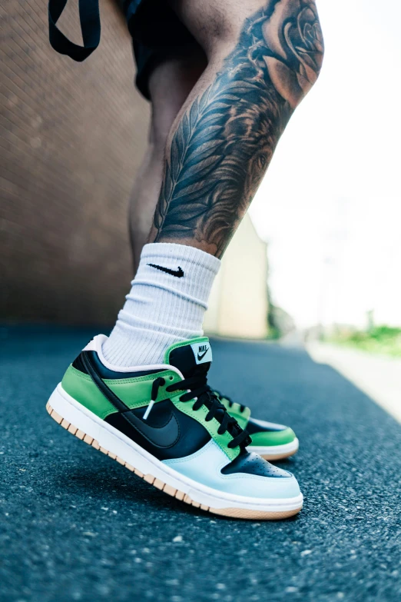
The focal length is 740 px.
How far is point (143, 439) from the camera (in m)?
0.756
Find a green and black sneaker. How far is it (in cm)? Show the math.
Pixel: (173, 431)
Edges: (69, 367), (297, 510)
Apparent size = √((297 − 69)² + (510 − 367)²) = 269 px
Physical size ≈ 27.8 cm
Distance = focal length × physical size / apparent size = 740 × 27.8 / 269 = 76.5 cm
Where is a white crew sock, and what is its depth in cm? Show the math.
Pixel: (161, 304)
Edges: (121, 364), (198, 249)
Apparent size = √((198 − 121)² + (364 − 249)²) = 138 px
Physical size ≈ 14.7 cm
Distance = focal length × physical size / apparent size = 740 × 14.7 / 138 = 78.8 cm
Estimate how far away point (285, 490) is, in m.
0.731
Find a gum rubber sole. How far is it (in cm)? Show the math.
Pixel: (166, 487)
Edges: (46, 408), (288, 517)
Apparent size = √((288 − 46)² + (517 − 408)²) = 265 px
Physical size ≈ 26.2 cm
Distance = focal length × physical size / apparent size = 740 × 26.2 / 265 = 73.2 cm
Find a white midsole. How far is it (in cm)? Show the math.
Pixel: (153, 463)
Edges: (49, 401), (298, 507)
Apparent size = √((298 − 49)² + (507 − 401)²) = 271 px
Physical size ≈ 27.7 cm
Distance = focal length × physical size / apparent size = 740 × 27.7 / 271 = 75.6 cm
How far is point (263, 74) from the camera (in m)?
0.786
